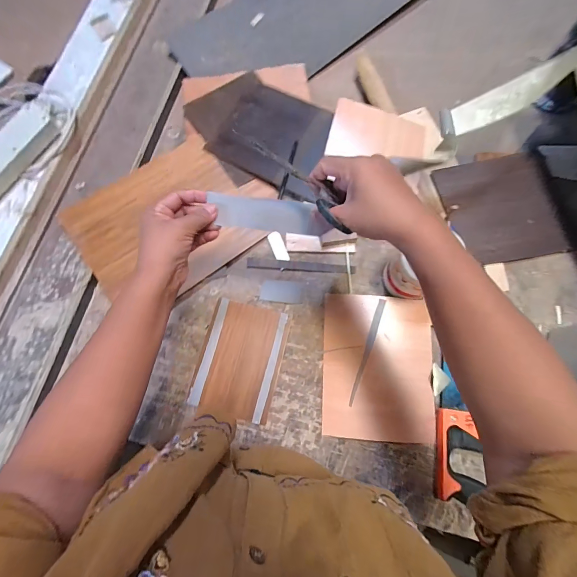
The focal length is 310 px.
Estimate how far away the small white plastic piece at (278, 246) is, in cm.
56.1
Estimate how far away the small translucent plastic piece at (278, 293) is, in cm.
54.1
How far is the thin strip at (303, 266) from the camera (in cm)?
54.9
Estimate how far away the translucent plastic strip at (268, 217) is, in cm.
37.5
